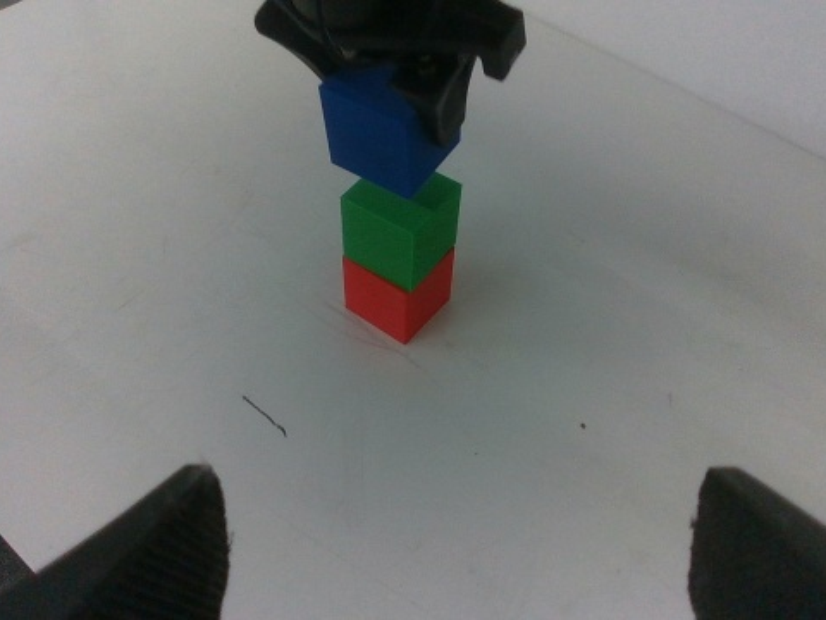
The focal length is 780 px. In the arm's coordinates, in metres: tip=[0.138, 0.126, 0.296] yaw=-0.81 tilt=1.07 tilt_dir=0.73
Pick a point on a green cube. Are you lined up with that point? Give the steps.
Green cube: at (400, 224)
Going straight down, the gripper lands: below the picture
Error right in the picture ≈ -0.010 m
Error up in the picture ≈ 0.251 m
Picture right, in the arm's axes = (cos(yaw), sin(yaw)) = (cos(-0.81), sin(-0.81)) = (0.689, -0.724)
Picture up, in the arm's axes = (-sin(yaw), cos(yaw)) = (0.724, 0.689)
Move = error right × picture right + error up × picture up = -0.010 × (0.689, -0.724) + 0.251 × (0.724, 0.689) = (0.175, 0.180) m
Target = tip + move = (0.138, 0.126) + (0.175, 0.180) = (0.313, 0.306) m
Length of the move = √(0.175² + 0.180²) = 0.251 m
Lined up (within 0.02 m)? 0.251 ≥ 0.02, so no
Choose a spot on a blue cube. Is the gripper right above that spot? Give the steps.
Blue cube: at (384, 131)
Going straight down, the gripper lands: below the picture
Error right in the picture ≈ -0.019 m
Error up in the picture ≈ 0.242 m
Picture right, in the arm's axes = (cos(yaw), sin(yaw)) = (cos(-0.81), sin(-0.81)) = (0.689, -0.724)
Picture up, in the arm's axes = (-sin(yaw), cos(yaw)) = (0.724, 0.689)
Move = error right × picture right + error up × picture up = -0.019 × (0.689, -0.724) + 0.242 × (0.724, 0.689) = (0.162, 0.180) m
Target = tip + move = (0.138, 0.126) + (0.162, 0.180) = (0.300, 0.306) m
Length of the move = √(0.162² + 0.180²) = 0.242 m
Lined up (within 0.02 m)? 0.242 ≥ 0.02, so no
